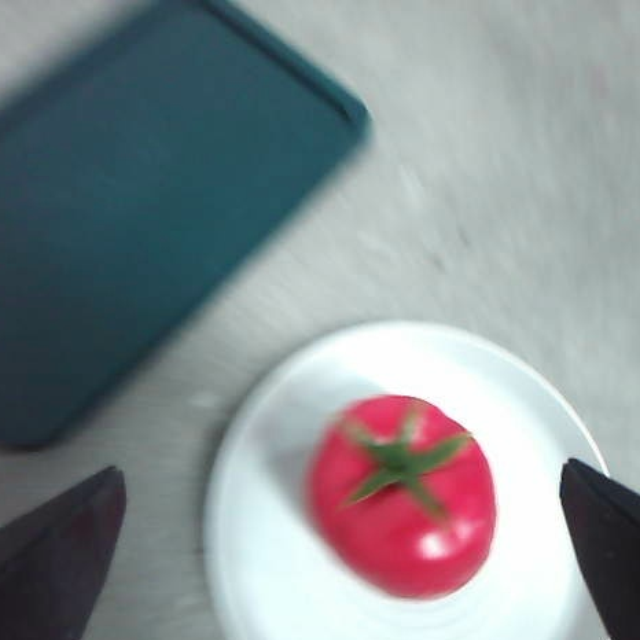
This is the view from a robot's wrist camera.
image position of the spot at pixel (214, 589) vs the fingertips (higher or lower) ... lower
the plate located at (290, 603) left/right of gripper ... left
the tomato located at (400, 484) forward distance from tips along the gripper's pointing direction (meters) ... 0.097
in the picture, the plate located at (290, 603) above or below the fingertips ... below
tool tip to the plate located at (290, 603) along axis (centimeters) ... 10.8
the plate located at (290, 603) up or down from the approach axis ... down
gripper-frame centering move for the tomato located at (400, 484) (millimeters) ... right: 20; down: 67
